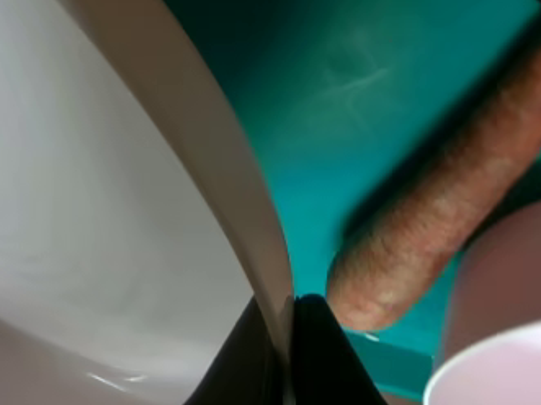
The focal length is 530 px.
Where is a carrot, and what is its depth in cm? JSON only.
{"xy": [388, 267], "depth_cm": 15.3}
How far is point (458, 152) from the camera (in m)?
0.135
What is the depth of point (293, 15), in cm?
13.3
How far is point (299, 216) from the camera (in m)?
0.184
